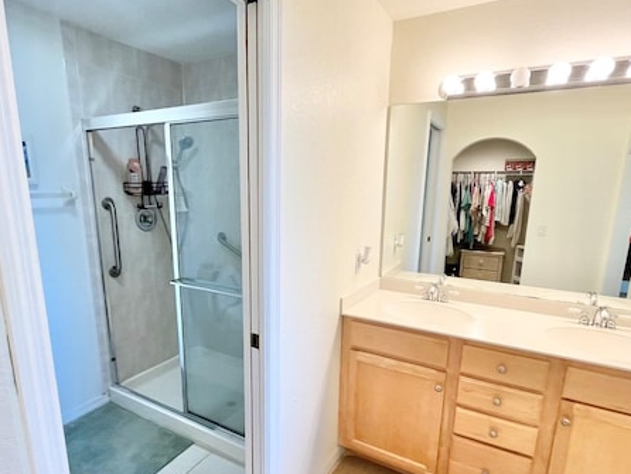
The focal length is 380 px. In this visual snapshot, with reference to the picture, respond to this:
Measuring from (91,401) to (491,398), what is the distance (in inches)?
94.6

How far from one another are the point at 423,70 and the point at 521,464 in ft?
6.36

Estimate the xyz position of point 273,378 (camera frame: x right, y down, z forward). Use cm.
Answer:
(-16, 54, 140)

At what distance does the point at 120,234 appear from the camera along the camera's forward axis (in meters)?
2.58

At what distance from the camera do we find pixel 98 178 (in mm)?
2438

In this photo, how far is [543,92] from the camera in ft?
6.22

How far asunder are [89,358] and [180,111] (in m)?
1.66

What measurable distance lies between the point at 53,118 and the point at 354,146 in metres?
1.70

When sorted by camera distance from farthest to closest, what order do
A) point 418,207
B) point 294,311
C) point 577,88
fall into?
point 418,207 > point 577,88 > point 294,311

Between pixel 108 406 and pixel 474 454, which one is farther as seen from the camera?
pixel 108 406

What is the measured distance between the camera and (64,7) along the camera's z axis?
2070 millimetres

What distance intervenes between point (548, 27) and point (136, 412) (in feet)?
10.2

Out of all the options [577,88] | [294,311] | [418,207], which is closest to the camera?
[294,311]

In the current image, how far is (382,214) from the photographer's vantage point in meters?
2.27

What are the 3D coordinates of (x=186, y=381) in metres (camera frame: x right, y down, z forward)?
(-0.83, 0.93, 2.37)

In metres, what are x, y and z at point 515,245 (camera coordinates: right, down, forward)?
(1.05, 0.05, 2.02)

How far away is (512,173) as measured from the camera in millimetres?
1998

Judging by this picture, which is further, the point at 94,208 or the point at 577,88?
the point at 94,208

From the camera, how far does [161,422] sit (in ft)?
7.58

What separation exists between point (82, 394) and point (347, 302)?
6.06ft

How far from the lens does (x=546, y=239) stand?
1.96m

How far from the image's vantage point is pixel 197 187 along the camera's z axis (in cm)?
236

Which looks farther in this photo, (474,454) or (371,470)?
(371,470)
